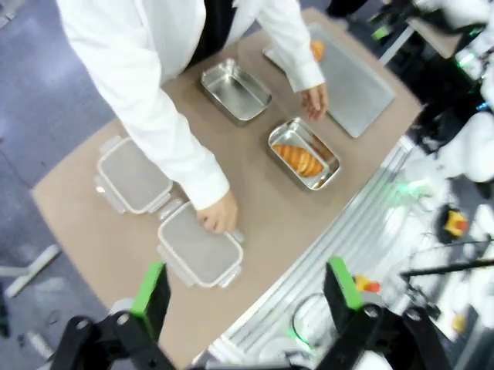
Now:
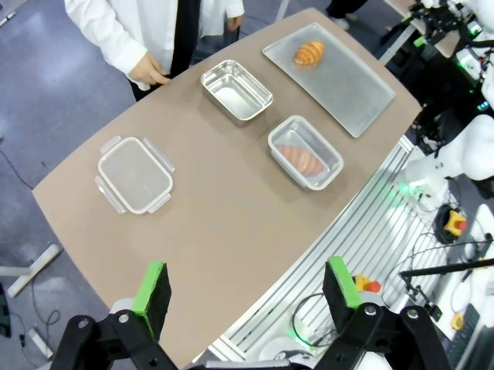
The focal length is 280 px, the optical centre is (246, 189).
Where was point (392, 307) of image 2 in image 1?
[392, 307]
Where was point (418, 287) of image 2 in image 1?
[417, 287]
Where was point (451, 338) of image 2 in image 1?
[450, 338]
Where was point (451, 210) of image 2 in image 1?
[450, 210]
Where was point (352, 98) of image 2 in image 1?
[352, 98]
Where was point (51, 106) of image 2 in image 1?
[50, 106]
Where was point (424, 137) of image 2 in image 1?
[424, 137]
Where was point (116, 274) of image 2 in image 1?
[116, 274]
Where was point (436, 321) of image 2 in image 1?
[435, 321]
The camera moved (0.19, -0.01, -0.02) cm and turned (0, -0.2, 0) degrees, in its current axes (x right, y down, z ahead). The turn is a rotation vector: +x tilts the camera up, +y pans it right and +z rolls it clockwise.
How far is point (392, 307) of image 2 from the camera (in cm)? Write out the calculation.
In image 1: (392, 307)
Lens distortion: too large to triangulate
Depth ≈ 76.9 cm
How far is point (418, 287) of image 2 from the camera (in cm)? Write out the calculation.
In image 1: (417, 287)
Lens distortion: too large to triangulate
Depth ≈ 79.4 cm
